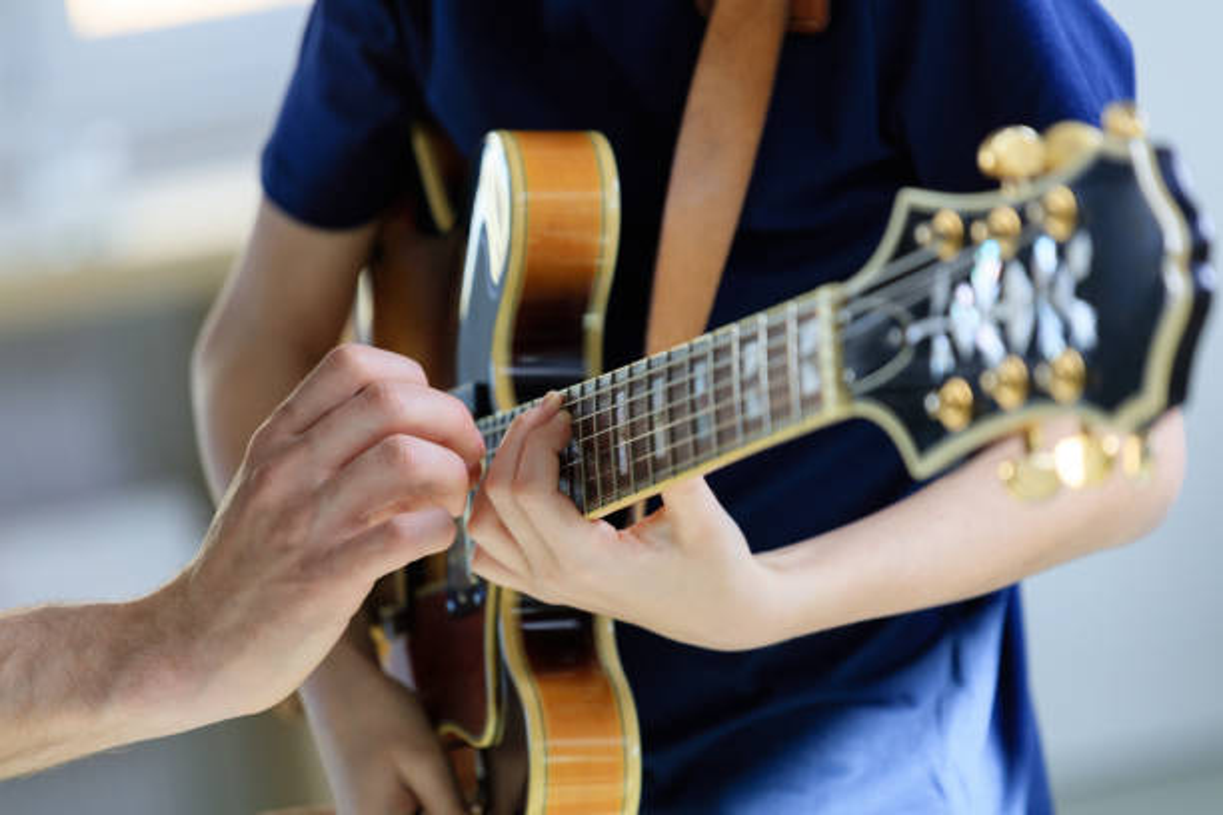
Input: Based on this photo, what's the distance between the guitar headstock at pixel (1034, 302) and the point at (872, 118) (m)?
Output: 0.37 m
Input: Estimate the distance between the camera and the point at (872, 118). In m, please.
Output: 1.35 m
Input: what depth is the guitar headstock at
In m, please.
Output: 1.01 m
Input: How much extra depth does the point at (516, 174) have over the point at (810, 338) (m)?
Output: 0.35 m
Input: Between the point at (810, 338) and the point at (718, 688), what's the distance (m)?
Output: 0.43 m
